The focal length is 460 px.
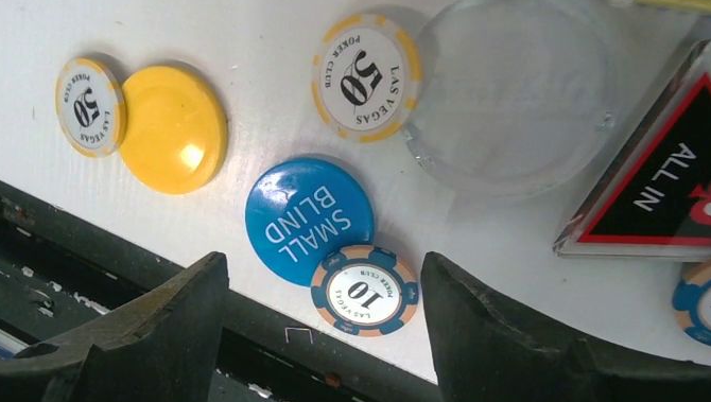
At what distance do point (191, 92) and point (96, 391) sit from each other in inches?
5.04

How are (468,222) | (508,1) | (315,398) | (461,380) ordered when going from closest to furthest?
(461,380) → (508,1) → (468,222) → (315,398)

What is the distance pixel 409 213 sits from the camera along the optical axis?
0.164 meters

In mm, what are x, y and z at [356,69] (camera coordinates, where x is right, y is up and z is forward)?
(0, 42, 147)

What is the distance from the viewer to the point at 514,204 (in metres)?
0.154

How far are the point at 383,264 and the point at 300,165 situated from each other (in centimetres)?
4.6

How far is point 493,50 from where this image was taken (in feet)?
0.461

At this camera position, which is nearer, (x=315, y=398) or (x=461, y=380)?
(x=461, y=380)

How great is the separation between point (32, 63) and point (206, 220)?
0.333 feet

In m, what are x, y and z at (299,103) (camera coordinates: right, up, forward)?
(-0.020, 0.035, 0.163)

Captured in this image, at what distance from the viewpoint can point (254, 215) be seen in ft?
0.578

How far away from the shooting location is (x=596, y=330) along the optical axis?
0.159 meters

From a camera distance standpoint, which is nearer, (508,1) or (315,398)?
(508,1)

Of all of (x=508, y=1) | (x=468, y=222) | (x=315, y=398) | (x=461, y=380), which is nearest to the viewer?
(x=461, y=380)

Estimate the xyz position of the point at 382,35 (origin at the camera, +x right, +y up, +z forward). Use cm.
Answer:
(0.8, 5.0, 14.0)

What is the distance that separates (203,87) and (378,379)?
14.6cm

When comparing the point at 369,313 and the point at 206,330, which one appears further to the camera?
the point at 369,313

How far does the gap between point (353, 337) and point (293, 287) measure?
0.032 metres

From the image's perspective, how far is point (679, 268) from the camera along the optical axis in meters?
0.147

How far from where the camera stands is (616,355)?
0.235 feet

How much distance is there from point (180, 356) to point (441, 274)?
6.9cm

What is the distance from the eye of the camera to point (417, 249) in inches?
6.59

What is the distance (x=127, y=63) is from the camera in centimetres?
17.6
